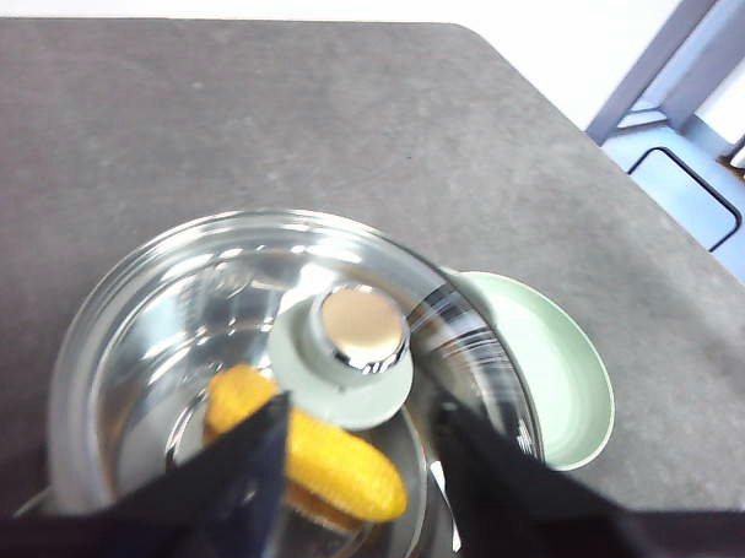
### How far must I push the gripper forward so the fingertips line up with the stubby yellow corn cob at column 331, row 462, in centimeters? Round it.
7 cm

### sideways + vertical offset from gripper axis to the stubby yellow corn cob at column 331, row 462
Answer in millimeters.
12 mm left / 72 mm down

